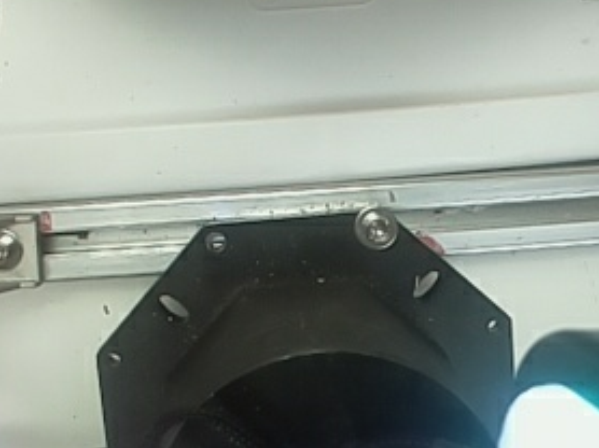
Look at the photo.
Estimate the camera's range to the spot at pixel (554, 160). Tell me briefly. From where the picture was taken, the spot at pixel (554, 160) is about 268 millimeters away.
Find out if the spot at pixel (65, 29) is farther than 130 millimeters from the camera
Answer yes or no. Yes
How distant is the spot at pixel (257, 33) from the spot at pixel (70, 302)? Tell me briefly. Going straight from the spot at pixel (70, 302) to the spot at pixel (257, 33) covers 119 millimeters.
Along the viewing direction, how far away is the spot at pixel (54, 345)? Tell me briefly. The range from the camera to the spot at pixel (54, 345) is 254 millimeters.
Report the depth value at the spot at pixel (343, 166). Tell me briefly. The camera sees the spot at pixel (343, 166) at a depth of 259 millimeters.
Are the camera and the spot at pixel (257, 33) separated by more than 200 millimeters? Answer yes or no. Yes
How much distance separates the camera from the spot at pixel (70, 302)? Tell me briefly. The depth of the spot at pixel (70, 302) is 254 millimeters.
